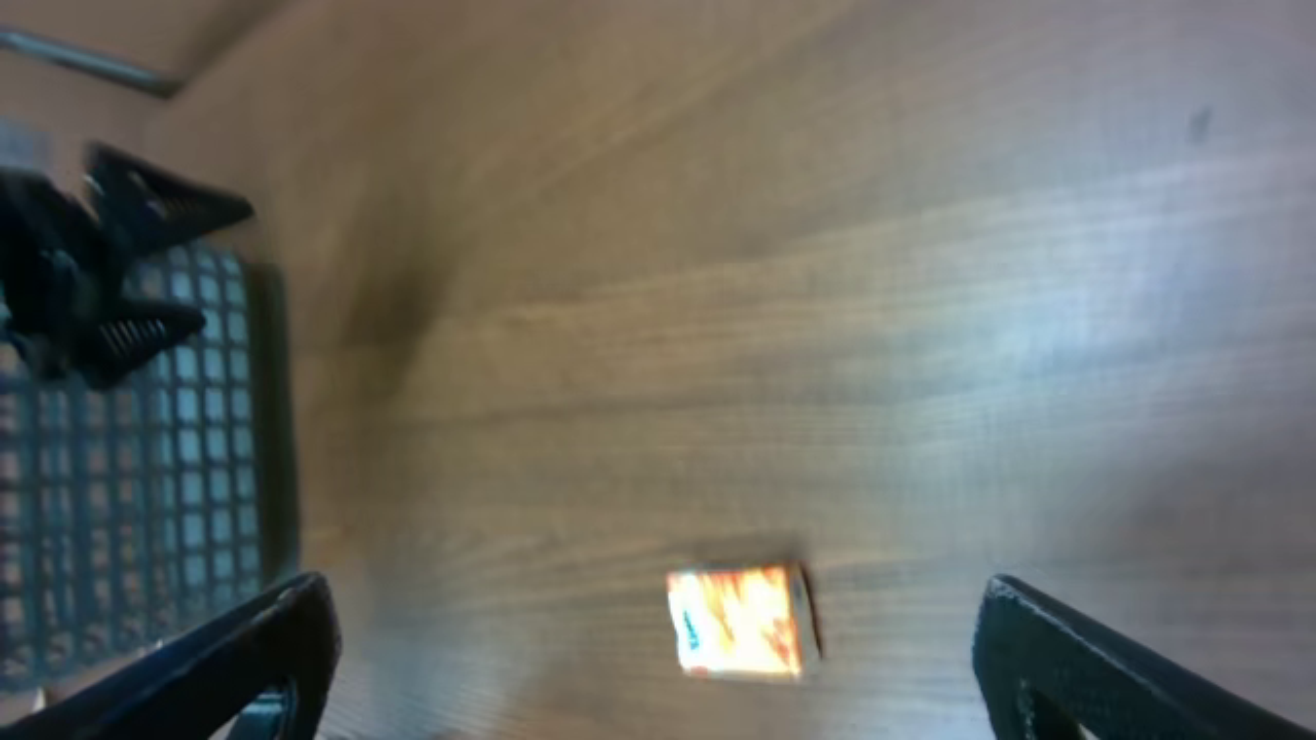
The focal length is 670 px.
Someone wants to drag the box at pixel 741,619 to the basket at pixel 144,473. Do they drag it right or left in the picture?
Left.
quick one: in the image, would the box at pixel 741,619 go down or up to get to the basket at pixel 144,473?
Up.
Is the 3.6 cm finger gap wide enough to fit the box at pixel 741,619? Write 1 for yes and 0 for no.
0
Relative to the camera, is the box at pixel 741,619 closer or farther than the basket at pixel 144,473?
Closer.
